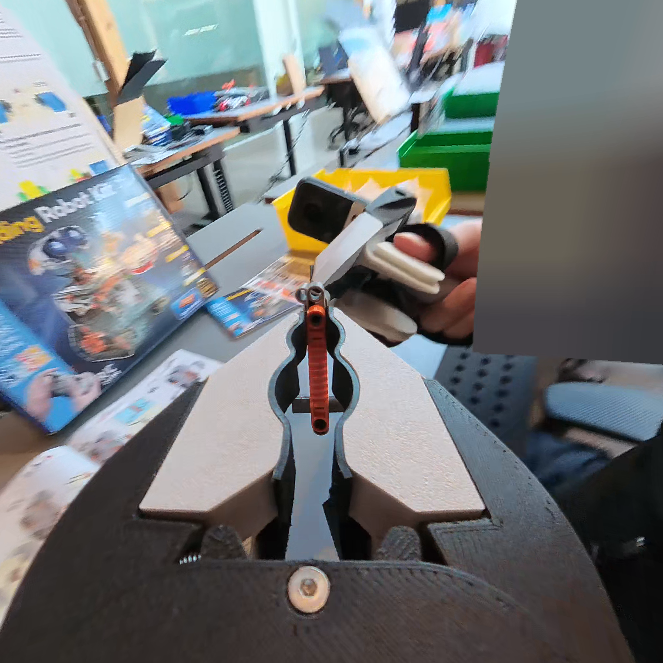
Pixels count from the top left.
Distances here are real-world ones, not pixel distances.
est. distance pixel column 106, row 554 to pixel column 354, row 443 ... 4.9 cm
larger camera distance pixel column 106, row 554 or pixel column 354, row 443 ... pixel column 354, row 443
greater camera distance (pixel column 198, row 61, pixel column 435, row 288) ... pixel column 198, row 61
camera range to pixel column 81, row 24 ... 252.3 cm
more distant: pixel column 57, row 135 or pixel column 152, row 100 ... pixel column 152, row 100
